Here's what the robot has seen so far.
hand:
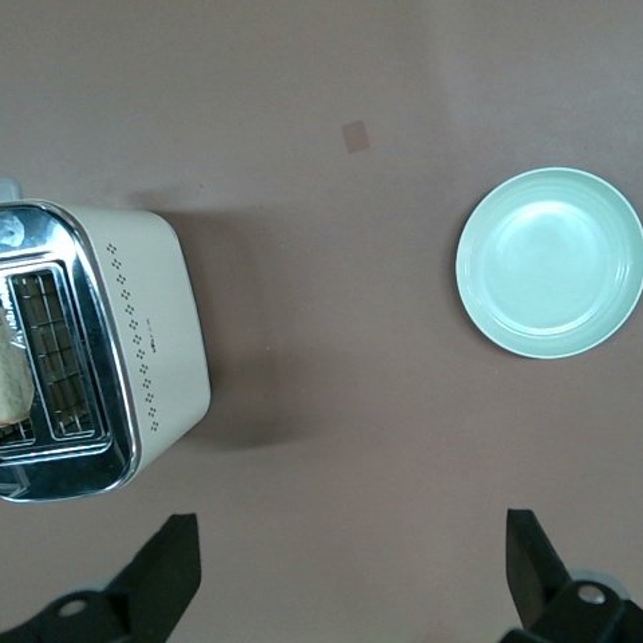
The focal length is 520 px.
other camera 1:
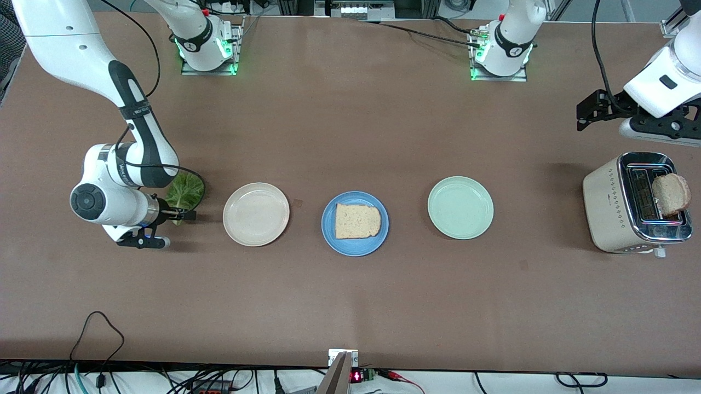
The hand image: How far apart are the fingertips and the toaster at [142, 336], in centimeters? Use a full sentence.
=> The toaster at [142, 336] lies roughly 36.4 cm from the fingertips.
